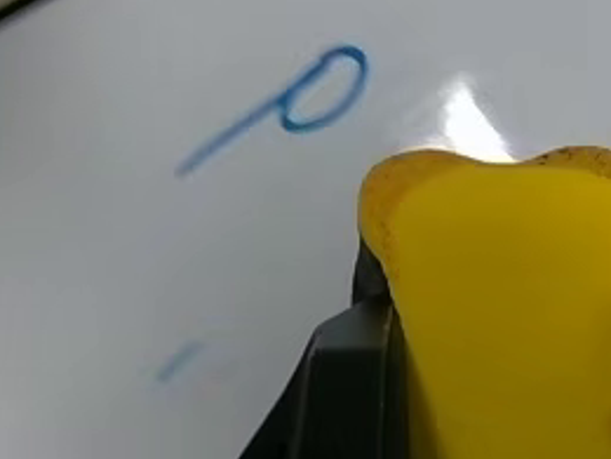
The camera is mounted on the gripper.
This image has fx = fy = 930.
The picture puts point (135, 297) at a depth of 159 mm.
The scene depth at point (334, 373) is 81 mm.
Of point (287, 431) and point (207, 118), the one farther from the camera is point (207, 118).
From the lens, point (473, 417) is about 87 mm away.
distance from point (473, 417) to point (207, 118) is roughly 95 mm
